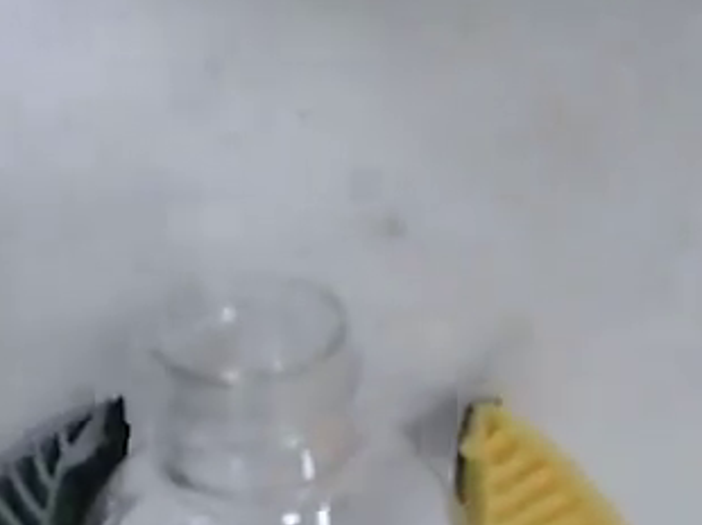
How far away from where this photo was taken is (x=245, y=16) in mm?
109

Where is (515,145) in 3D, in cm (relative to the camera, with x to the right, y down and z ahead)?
(1.8, -1.3, 11.8)

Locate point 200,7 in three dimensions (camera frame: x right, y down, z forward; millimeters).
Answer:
(-16, -27, 108)

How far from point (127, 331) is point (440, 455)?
0.04 meters

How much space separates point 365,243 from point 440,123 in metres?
0.02

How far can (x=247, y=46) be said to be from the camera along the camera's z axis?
0.11m

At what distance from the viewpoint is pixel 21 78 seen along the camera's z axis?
0.360ft

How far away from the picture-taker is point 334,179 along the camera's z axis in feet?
0.39

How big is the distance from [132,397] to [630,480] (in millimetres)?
67

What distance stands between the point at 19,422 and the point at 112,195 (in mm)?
35

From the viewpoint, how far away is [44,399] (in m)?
0.13

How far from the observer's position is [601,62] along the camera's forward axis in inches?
4.51

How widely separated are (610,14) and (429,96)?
0.02 meters

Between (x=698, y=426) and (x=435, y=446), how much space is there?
34mm

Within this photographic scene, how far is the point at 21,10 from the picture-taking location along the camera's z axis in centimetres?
10.7

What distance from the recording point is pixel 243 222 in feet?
0.39

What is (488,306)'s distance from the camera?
0.13 m

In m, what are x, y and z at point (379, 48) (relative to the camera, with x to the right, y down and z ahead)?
(0.003, -0.023, 0.112)
